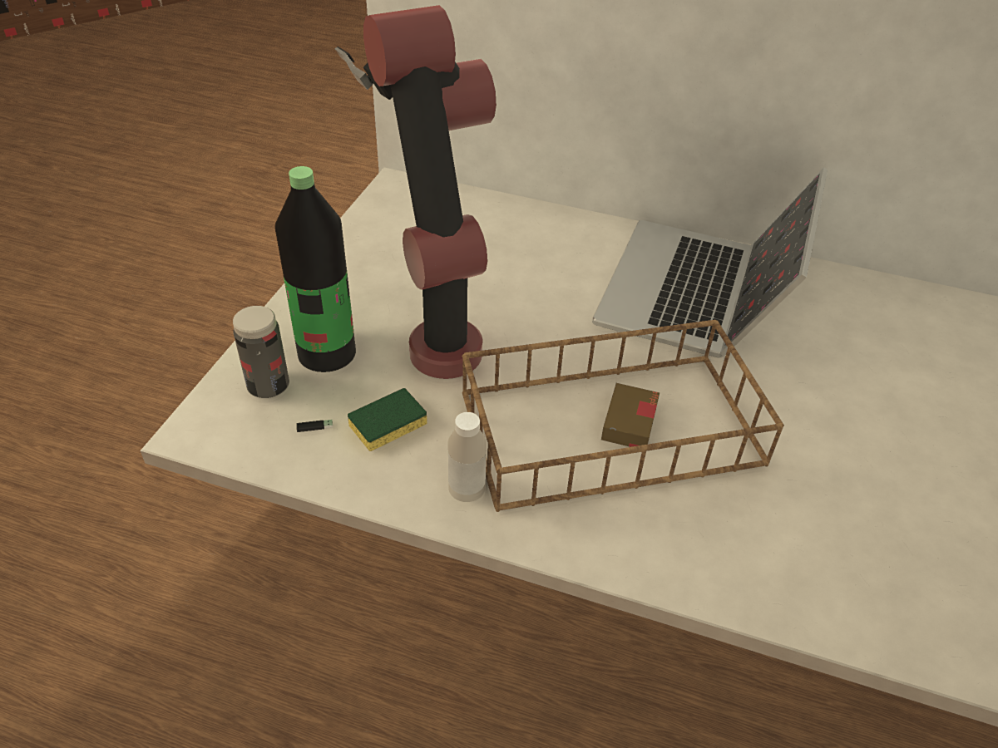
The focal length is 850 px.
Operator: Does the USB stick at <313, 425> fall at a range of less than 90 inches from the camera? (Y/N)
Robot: Y.
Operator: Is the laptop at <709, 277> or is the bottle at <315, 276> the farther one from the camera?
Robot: laptop
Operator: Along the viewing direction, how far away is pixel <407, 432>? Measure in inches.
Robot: 46.7
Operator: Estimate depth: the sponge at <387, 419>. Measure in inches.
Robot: 46.2
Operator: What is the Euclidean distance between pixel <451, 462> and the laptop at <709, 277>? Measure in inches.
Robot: 24.9
